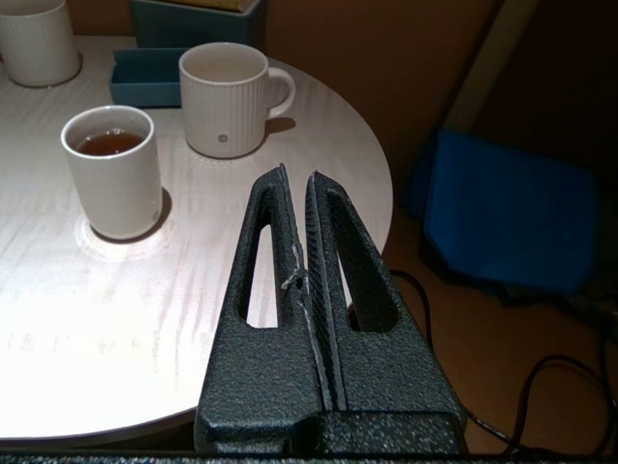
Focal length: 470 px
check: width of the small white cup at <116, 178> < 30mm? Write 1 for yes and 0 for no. 0
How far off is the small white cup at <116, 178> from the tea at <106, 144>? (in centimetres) 3.6cm
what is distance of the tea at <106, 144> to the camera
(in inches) 15.4in
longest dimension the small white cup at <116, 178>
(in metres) 0.118m
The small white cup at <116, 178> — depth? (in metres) 0.375m
